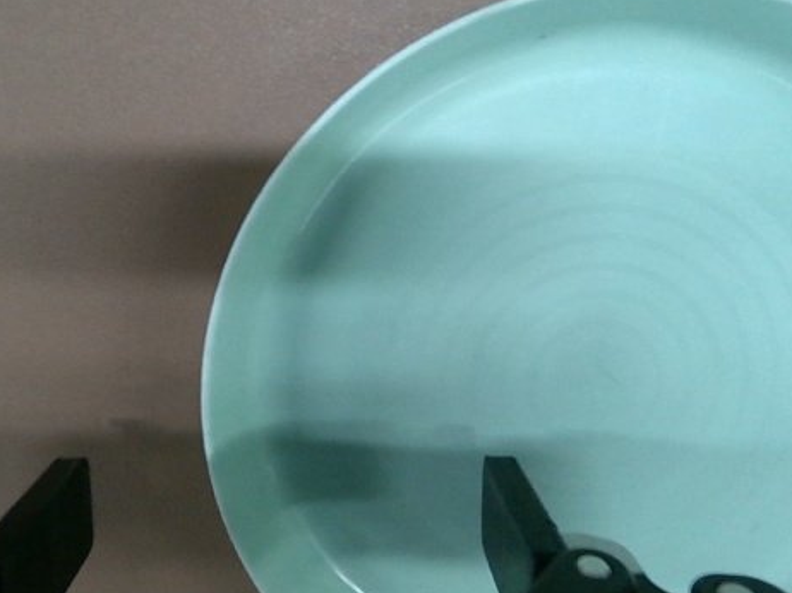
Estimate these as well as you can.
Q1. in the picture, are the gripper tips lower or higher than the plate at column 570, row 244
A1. In the picture, the gripper tips appear lower than the plate at column 570, row 244.

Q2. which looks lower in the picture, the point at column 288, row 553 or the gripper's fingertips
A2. In the picture, the point at column 288, row 553 appears lower than the gripper's fingertips.

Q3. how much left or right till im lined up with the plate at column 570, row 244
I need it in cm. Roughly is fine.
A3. Laterally, the plate lies away from the gripper tips by 7 cm right.

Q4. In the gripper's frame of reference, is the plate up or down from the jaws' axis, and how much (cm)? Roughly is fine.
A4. In the gripper's frame, the plate sits relative to its pointing line, up or down, at 6 cm up.

